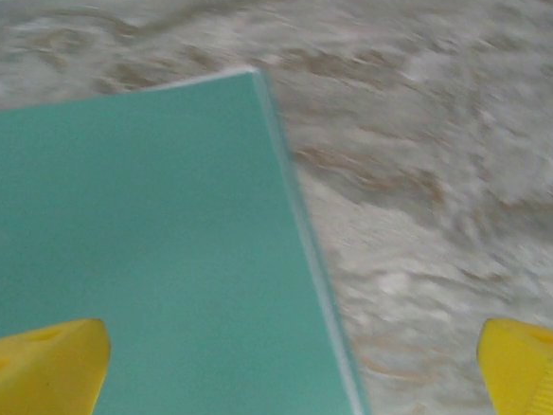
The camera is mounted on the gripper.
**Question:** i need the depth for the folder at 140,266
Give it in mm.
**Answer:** It's about 285 mm away.

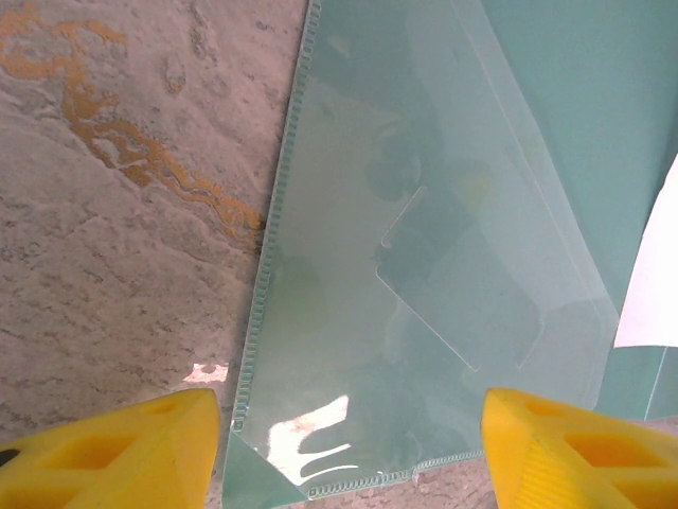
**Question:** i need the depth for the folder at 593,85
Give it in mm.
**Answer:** It's about 156 mm away.

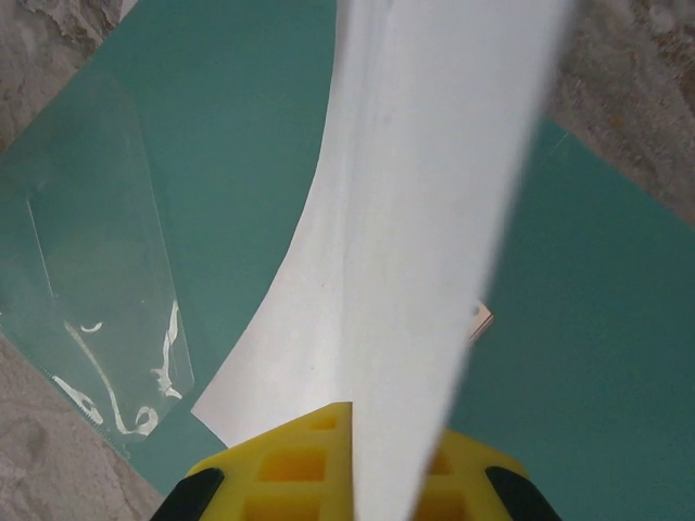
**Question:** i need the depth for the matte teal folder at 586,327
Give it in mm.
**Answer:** It's about 230 mm away.

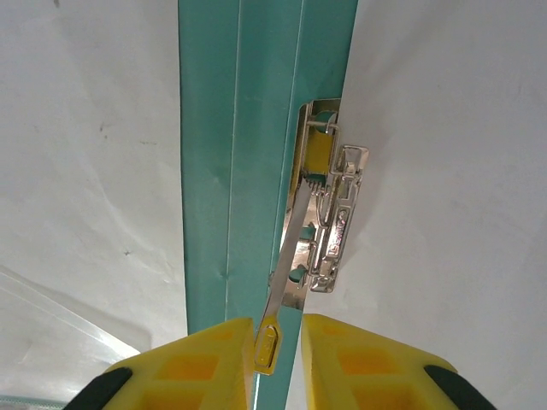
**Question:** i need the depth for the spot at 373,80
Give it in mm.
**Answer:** It's about 118 mm away.

